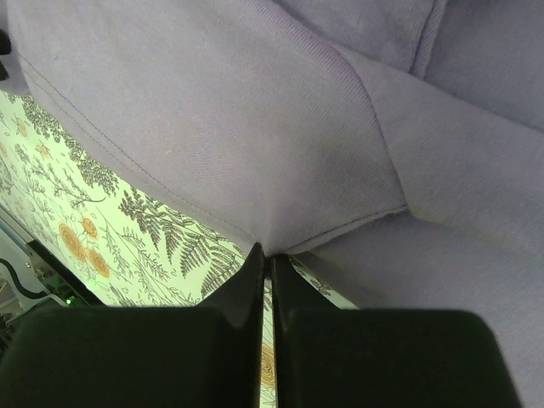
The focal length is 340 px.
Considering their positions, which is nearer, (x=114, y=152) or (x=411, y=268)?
(x=411, y=268)

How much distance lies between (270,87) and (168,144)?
0.193 feet

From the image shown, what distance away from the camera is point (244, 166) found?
0.122 m

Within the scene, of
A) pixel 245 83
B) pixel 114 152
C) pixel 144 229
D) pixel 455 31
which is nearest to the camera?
pixel 455 31

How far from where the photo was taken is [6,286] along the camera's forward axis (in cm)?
58.0

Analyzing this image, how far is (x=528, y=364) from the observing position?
0.102 meters

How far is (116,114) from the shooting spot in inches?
5.89

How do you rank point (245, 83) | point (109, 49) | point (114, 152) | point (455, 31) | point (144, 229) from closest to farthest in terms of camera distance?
point (455, 31)
point (245, 83)
point (109, 49)
point (114, 152)
point (144, 229)

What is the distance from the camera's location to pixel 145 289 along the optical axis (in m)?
0.255

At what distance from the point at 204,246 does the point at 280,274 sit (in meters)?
0.088

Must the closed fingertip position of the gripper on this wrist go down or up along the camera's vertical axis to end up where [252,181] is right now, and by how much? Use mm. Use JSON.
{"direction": "up", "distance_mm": 29}

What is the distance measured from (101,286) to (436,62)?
1.055ft

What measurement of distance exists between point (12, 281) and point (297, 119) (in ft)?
1.373

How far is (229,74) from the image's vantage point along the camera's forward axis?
107 mm

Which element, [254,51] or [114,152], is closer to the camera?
[254,51]

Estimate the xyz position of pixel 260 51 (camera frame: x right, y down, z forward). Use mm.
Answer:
(-3, -45, 96)

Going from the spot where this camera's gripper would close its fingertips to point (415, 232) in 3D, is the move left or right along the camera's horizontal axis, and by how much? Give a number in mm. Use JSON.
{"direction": "right", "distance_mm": 45}

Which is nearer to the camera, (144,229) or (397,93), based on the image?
(397,93)

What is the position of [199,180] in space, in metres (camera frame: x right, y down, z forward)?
(-0.030, -0.011, 0.138)

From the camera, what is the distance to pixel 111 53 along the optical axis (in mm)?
138

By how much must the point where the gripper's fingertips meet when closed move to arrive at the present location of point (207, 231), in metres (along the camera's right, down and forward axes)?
(-0.033, -0.007, 0.027)

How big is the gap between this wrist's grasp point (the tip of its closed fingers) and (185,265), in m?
0.078

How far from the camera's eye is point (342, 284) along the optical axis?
0.417 ft

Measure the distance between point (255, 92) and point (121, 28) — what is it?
0.067 metres

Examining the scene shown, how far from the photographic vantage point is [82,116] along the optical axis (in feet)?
0.534

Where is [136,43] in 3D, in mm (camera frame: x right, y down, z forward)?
(-52, -63, 127)

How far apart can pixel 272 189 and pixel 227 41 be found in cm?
4.9
